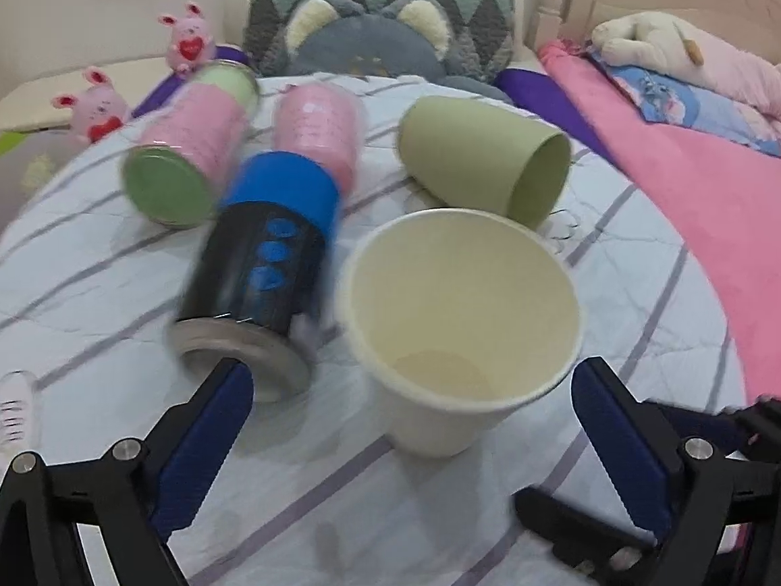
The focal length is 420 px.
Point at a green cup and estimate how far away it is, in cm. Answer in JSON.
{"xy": [486, 161], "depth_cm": 22.6}
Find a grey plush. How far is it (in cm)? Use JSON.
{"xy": [365, 44], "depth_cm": 80.1}
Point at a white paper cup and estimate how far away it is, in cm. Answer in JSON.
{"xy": [458, 328], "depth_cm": 16.3}
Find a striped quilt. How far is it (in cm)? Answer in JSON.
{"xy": [418, 529], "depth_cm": 13.7}
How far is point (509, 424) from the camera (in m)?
0.173
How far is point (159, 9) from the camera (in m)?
0.976
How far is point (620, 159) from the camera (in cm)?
69.6
